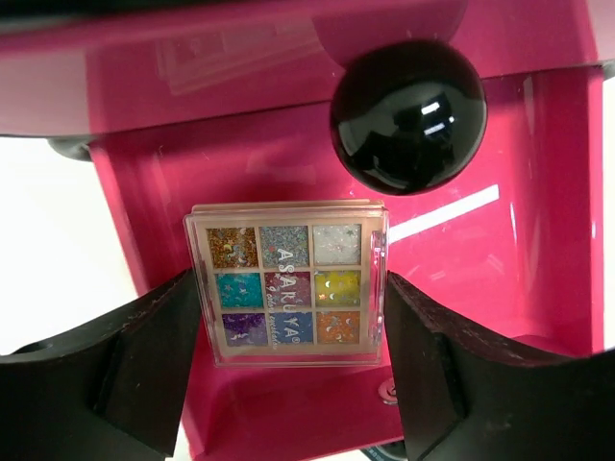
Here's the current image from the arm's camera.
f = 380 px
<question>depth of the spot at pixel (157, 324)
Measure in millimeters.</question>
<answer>around 101 mm</answer>
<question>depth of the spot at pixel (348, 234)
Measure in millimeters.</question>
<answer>around 124 mm</answer>
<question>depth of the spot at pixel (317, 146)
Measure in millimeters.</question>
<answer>around 151 mm</answer>
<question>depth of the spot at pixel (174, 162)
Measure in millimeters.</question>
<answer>around 146 mm</answer>
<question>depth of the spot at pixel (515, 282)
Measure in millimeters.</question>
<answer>around 175 mm</answer>
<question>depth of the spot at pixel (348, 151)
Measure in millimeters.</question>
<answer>around 75 mm</answer>
